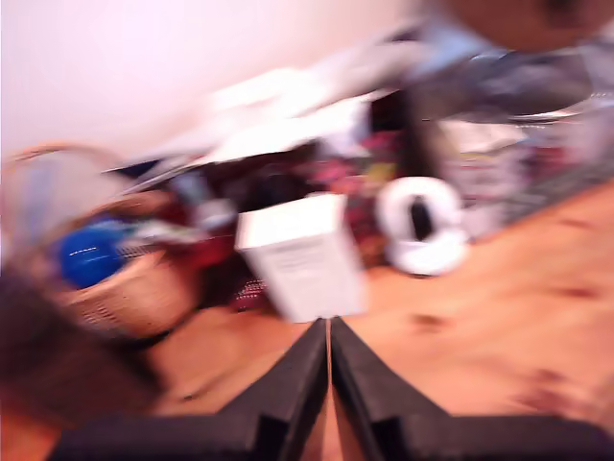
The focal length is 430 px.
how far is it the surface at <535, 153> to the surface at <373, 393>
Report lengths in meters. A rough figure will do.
Approximately 0.48m.

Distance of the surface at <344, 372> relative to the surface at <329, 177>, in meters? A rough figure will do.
Approximately 0.33m.

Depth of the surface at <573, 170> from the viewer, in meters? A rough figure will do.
Approximately 0.51m.

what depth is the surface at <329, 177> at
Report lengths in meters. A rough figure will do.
Approximately 0.42m.

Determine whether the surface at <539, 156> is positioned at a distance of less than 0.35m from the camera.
No.

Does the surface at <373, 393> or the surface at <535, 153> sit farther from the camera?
The surface at <535, 153>.

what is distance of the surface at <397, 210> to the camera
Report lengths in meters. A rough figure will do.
Approximately 0.42m.

